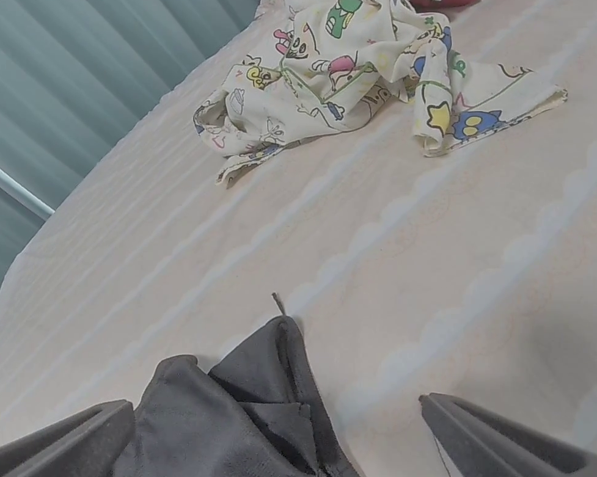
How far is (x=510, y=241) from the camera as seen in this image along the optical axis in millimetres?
156

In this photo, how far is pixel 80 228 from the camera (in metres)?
0.644

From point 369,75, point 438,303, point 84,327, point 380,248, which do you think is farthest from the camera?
point 84,327

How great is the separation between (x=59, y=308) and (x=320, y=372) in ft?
1.610

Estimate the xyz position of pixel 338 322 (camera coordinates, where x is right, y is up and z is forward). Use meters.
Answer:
(0.024, -0.049, 0.183)

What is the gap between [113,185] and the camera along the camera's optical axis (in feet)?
2.230

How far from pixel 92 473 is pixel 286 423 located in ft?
0.351

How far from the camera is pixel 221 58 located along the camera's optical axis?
34.10 inches

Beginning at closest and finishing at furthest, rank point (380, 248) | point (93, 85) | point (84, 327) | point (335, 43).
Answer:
1. point (380, 248)
2. point (335, 43)
3. point (84, 327)
4. point (93, 85)

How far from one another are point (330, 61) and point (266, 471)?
303mm

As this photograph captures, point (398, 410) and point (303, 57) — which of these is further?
point (303, 57)

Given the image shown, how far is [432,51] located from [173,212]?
332mm

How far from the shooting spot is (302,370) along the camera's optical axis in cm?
17.2

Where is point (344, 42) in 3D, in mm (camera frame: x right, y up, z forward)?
(45, 179, 264)

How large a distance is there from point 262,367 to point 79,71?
151.0 cm

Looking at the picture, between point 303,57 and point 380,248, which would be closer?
point 380,248

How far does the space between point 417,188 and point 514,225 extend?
6.8 cm

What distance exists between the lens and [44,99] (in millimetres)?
1057

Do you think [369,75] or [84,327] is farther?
[84,327]

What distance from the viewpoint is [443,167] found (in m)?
0.207

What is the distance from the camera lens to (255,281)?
0.237m

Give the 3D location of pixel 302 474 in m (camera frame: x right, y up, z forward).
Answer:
(0.004, -0.111, 0.128)

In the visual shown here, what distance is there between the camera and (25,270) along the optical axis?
799 millimetres
